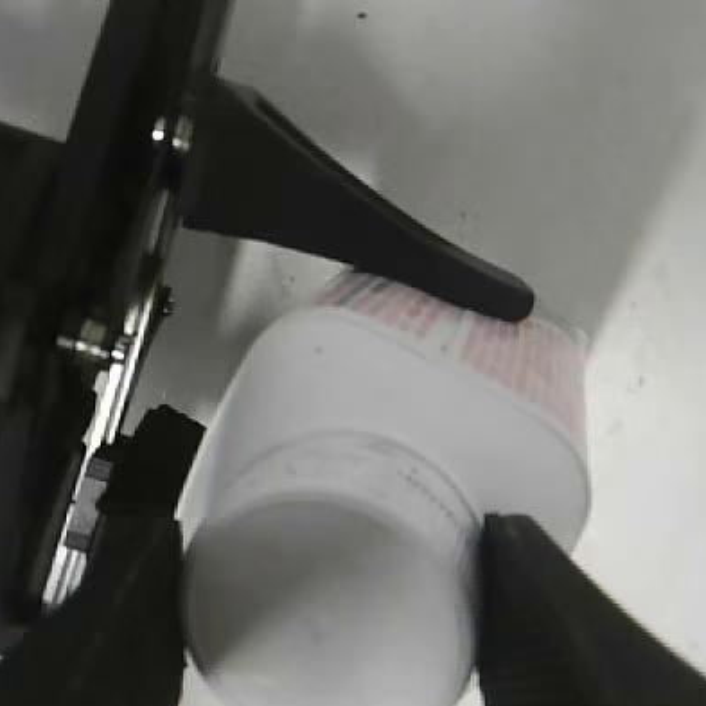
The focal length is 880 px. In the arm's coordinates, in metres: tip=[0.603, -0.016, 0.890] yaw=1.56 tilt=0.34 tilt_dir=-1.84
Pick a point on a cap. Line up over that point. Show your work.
Cap: pixel (324, 626)
Going straight down, the gripper lands at: (335, 583)
Offset right in the picture ≈ 0.005 m
Offset up in the picture ≈ 0.005 m (measured in the arm's xy plane; from this camera angle, the point appears below the landing spot)
Picture right, in the arm's axes = (cos(yaw), sin(yaw)) = (cos(1.56), sin(1.56)) = (0.011, 1.000)
Picture up, in the arm's axes = (-sin(yaw), cos(yaw)) = (-1.000, 0.011)
Move = offset right × picture right + offset up × picture up = 0.005 × (0.011, 1.000) + 0.005 × (-1.000, 0.011) = (-0.005, 0.005) m
Goal = tip + move = (0.603, -0.016) + (-0.005, 0.005) = (0.598, -0.011) m
Distance to move = √((-0.005)² + 0.005²) = 0.007 m
Lined up to begin with (within 0.02 m)? 0.007 < 0.02, so yes
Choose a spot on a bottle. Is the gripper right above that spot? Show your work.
Bottle: pixel (484, 405)
Going straight down, the gripper lands at: (335, 583)
Offset right in the picture ≈ 0.018 m
Offset up in the picture ≈ 0.023 m
Picture right, in the arm's axes = (cos(yaw), sin(yaw)) = (cos(1.56), sin(1.56)) = (0.011, 1.000)
Picture up, in the arm's axes = (-sin(yaw), cos(yaw)) = (-1.000, 0.011)
Move = offset right × picture right + offset up × picture up = 0.018 × (0.011, 1.000) + 0.023 × (-1.000, 0.011) = (-0.023, 0.018) m
Goal = tip + move = (0.603, -0.016) + (-0.023, 0.018) = (0.580, 0.002) m
Distance to move = √((-0.023)² + 0.018²) = 0.029 m
Lined up (within 0.02 m)? 0.029 ≥ 0.02, so no
